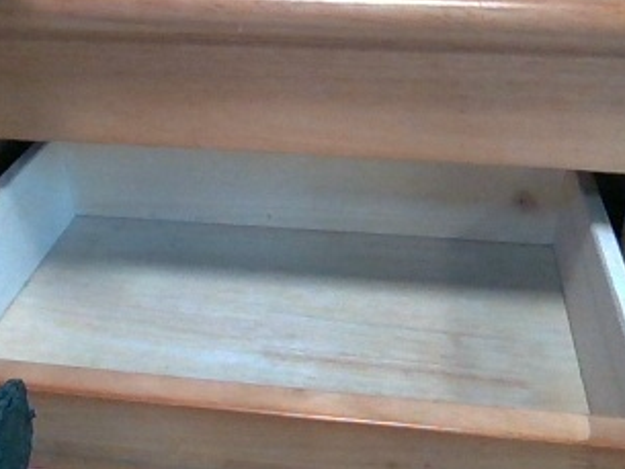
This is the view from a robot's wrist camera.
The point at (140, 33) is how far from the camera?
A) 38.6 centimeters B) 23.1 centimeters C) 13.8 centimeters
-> A
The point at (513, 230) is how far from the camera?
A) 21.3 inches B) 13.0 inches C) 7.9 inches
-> A
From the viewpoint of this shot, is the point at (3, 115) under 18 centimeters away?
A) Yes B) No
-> B
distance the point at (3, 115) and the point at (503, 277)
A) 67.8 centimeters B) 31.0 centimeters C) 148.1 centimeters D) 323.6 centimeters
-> B
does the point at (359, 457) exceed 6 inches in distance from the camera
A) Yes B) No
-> A
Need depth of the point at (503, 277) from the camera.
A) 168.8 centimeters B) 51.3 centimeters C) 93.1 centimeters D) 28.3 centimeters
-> B
